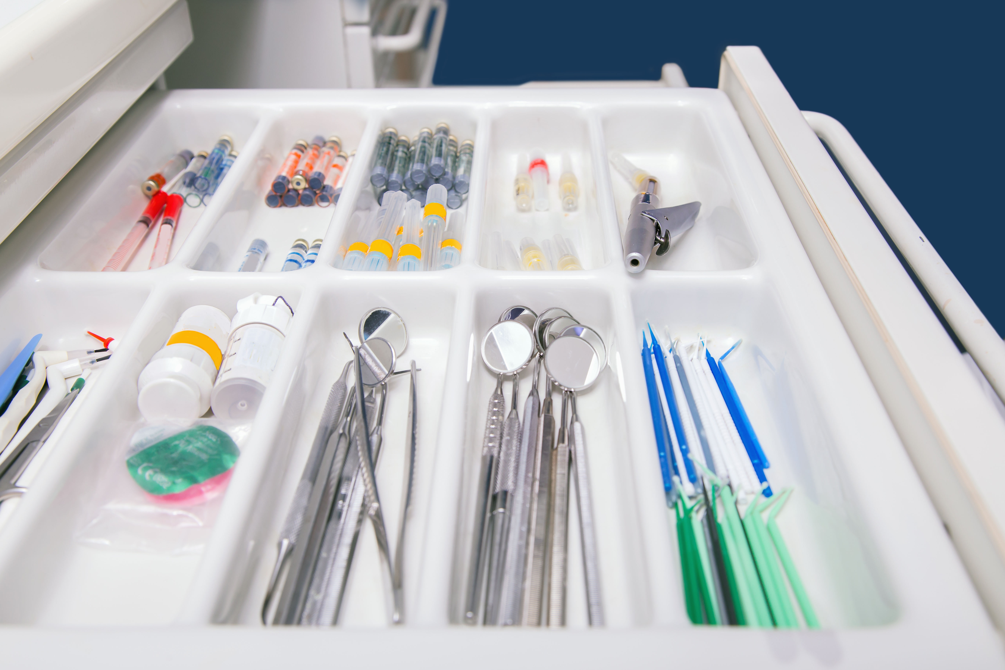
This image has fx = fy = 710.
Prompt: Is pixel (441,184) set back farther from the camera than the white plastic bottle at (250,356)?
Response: Yes.

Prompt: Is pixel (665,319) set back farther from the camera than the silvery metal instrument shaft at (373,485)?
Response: Yes.

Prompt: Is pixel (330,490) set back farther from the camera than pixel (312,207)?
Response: No.

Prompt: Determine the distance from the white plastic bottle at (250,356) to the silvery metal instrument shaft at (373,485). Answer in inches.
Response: 3.3 inches

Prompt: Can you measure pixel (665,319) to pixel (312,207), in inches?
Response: They're about 9.0 inches apart.

